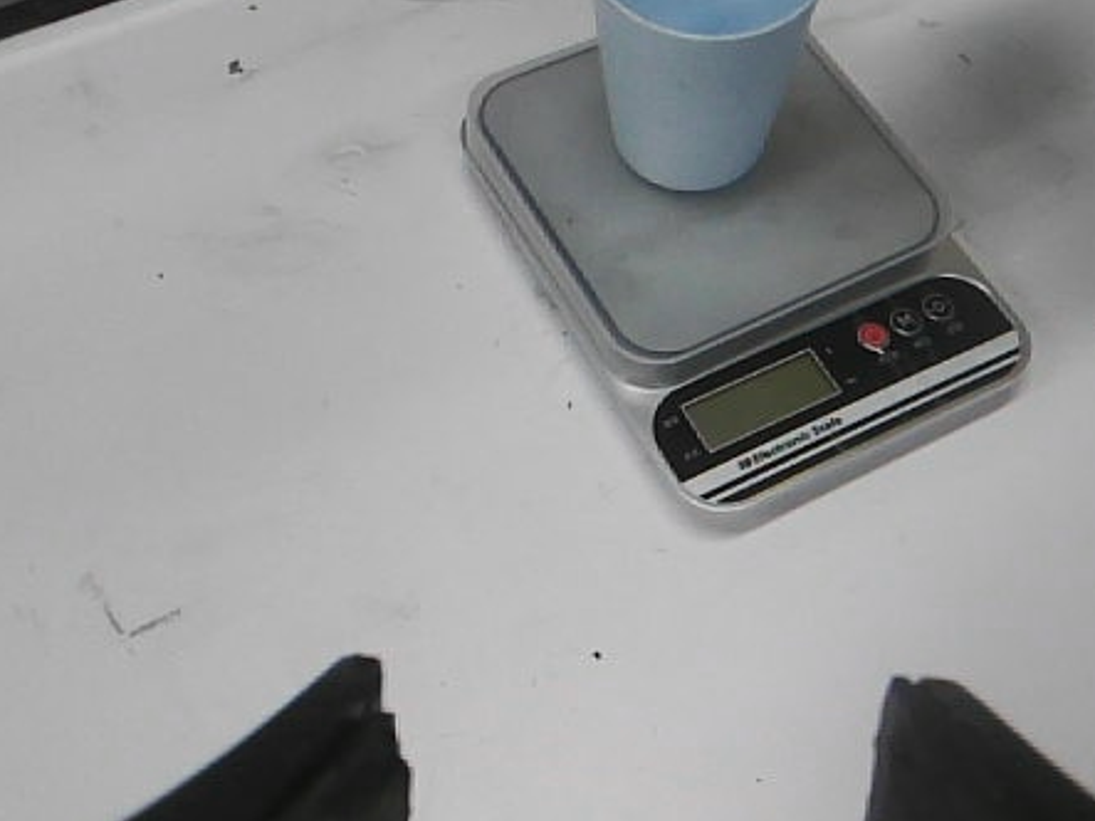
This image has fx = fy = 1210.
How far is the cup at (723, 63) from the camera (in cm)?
39.5
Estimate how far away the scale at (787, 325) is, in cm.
46.8
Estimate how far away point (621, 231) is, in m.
0.433
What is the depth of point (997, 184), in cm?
50.2
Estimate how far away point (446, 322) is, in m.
0.457
